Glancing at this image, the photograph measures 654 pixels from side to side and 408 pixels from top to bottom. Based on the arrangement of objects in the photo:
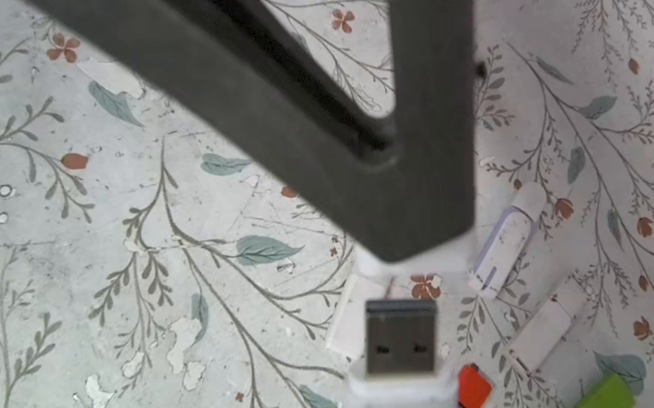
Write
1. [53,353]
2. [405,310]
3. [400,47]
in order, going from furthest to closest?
[53,353] > [405,310] > [400,47]

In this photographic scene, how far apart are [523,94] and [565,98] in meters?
0.028

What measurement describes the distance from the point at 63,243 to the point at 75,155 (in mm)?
39

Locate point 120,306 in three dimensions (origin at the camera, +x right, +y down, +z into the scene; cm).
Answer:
(-9.2, 4.3, 24.8)

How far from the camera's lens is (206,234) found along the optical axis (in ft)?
0.839

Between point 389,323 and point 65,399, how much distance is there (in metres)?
0.204

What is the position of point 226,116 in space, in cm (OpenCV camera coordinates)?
(-1.1, -1.0, 5.9)

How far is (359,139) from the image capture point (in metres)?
0.066

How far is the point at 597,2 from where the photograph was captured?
0.297 meters

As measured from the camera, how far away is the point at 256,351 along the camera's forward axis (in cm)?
24.8

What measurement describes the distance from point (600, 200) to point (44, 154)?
0.294 metres

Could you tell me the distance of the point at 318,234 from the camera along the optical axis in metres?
0.260

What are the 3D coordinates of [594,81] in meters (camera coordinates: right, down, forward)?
(0.167, -0.072, 0.287)

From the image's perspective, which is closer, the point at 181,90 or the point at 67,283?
the point at 181,90

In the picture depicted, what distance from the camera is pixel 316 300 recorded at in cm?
25.4

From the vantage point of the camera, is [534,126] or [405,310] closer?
[405,310]

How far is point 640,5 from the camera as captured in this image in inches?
11.81

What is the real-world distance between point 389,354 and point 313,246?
16.8cm

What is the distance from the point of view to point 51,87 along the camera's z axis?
26.3 centimetres

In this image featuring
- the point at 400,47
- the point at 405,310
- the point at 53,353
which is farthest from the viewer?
the point at 53,353

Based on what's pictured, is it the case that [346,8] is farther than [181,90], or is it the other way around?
[346,8]

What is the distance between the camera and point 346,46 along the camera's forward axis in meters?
0.278
